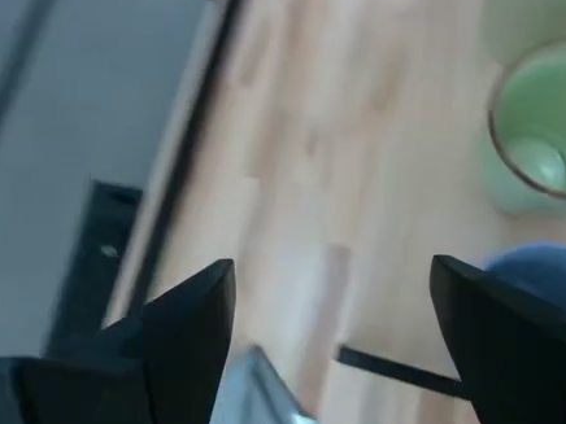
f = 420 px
### On which side, left or right, of the fingers is the green mug near (552, 121)?
Right.

### Estimate how much forward motion is left before the fingertips draw even with the green mug near (552, 121).
216 millimetres.

